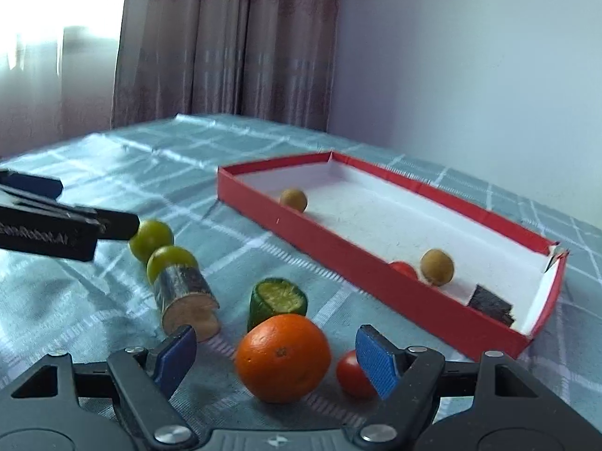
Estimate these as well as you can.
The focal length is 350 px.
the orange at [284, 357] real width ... 4.2 centimetres
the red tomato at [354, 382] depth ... 16.1 centimetres
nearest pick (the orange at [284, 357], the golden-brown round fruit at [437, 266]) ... the orange
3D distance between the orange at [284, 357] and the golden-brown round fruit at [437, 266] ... 16.4 centimetres
